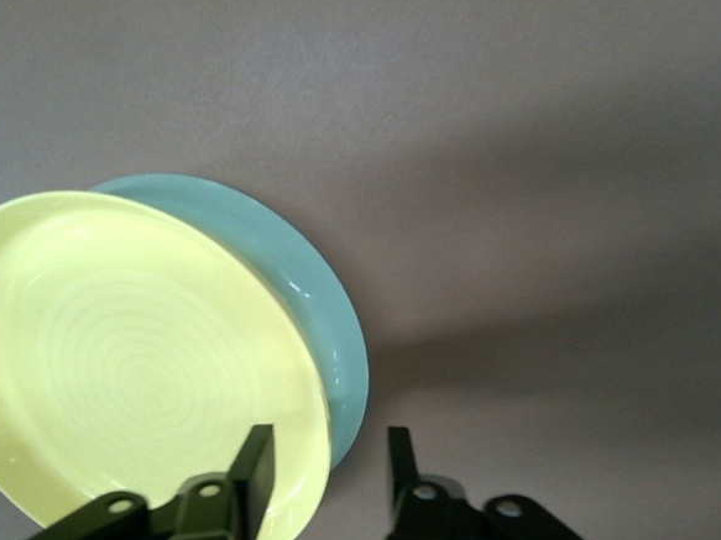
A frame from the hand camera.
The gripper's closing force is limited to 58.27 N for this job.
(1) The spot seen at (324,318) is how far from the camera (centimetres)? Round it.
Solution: 21 cm.
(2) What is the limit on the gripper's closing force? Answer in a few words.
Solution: 58.27 N
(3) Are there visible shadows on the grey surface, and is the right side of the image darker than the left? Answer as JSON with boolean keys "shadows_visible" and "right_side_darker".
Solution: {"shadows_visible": true, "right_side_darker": true}
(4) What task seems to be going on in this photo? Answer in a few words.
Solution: Stacking or unstacking plates
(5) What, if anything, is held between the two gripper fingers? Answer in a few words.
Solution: Nothing, the gripper is open
